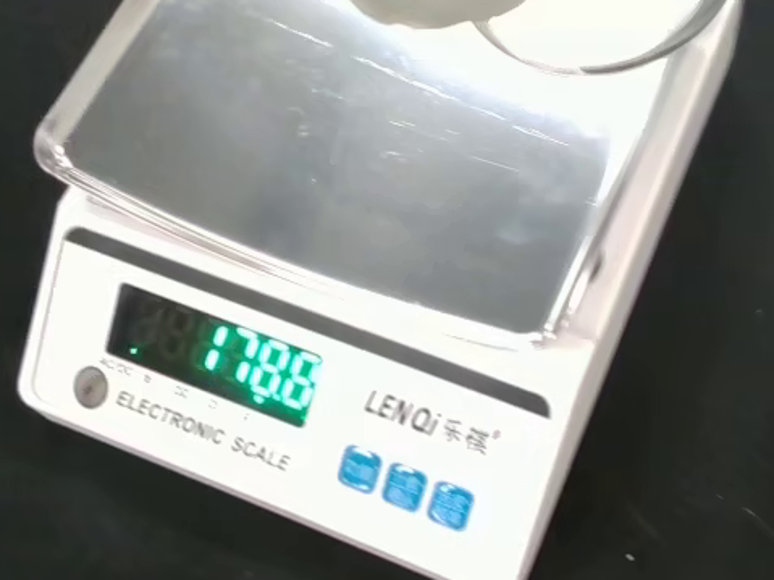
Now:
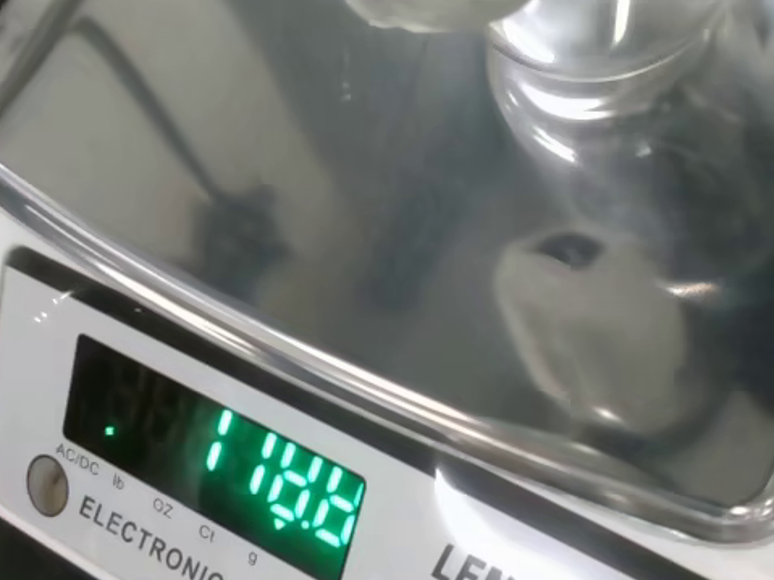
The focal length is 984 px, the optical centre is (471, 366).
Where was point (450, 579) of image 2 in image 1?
[375, 410]
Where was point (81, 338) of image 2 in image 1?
[122, 285]
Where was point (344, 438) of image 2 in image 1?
[306, 334]
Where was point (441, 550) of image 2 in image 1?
[369, 394]
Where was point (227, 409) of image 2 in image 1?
[226, 323]
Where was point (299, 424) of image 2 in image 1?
[276, 328]
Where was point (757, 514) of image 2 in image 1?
[540, 336]
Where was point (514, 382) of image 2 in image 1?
[414, 282]
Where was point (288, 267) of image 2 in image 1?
[277, 228]
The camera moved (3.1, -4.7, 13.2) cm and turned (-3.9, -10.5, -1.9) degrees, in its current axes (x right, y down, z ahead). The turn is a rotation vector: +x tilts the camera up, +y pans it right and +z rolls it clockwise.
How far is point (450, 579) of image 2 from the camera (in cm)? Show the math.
In image 1: (375, 410)
Lens distortion: small
With the camera's turn undone = (375, 410) rotated by (3.9, 10.5, 1.9) degrees = (556, 343)
Disparity in y = 343 − 579 = -236 px
Pixels from centre = 343 − 366 = -23 px
Depth = (focal length × move down − pixels from centre × move ahead) / disparity = (984 × (-4.7) − (-23) × 13.2) / (-236) = (-4624.8 − (-303.6)) / (-236) = -4321.2 / (-236) = 18.3 cm
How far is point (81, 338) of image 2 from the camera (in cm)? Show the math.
In image 1: (122, 285)
Lens distortion: small
With the camera's turn undone = (122, 285) rotated by (3.9, 10.5, 1.9) degrees = (317, 214)
Disparity in x = 317 − 81 = 236 px
Pixels from centre = 317 − 471 = -154 px
Depth = (focal length × move right − pixels from centre × move ahead) / disparity = (984 × 3.1 − (-154) × 13.2) / 236 = (3050.4 − (-2032.8)) / 236 = 5083.2 / 236 = 21.5 cm
